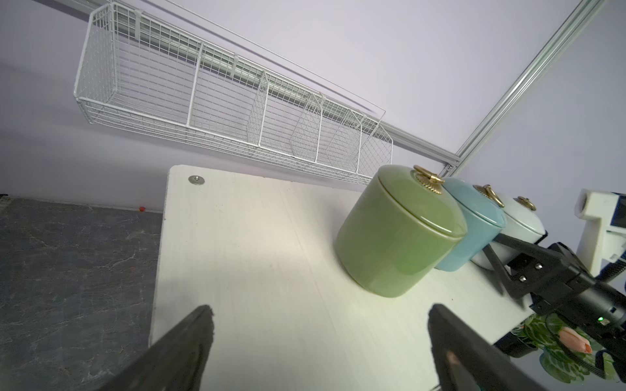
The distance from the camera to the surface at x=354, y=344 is 14.0 cm.
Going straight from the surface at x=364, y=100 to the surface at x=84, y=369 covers 68.8 cm.
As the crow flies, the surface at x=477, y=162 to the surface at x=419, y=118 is 33.4 cm.
